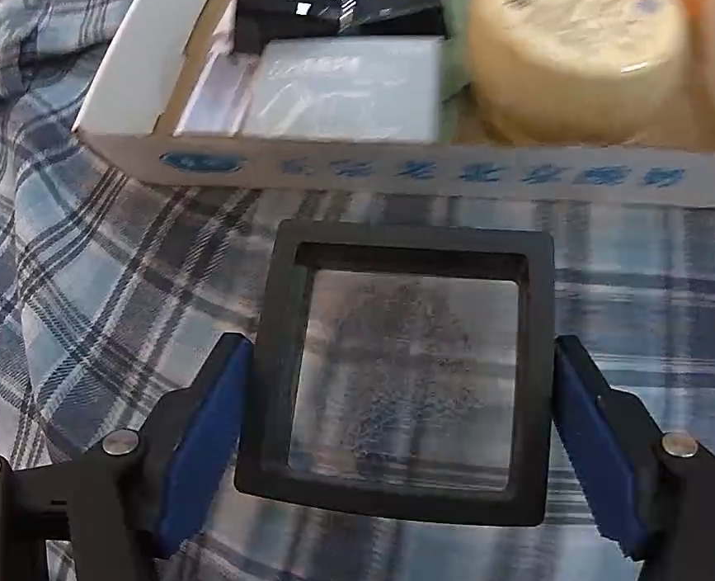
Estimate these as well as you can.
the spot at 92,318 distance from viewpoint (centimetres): 18
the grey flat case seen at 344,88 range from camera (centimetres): 15
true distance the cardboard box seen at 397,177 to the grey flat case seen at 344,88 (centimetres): 3
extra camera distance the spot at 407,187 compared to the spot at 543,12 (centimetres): 4
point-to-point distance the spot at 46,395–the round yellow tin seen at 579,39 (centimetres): 20
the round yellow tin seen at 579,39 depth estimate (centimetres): 12
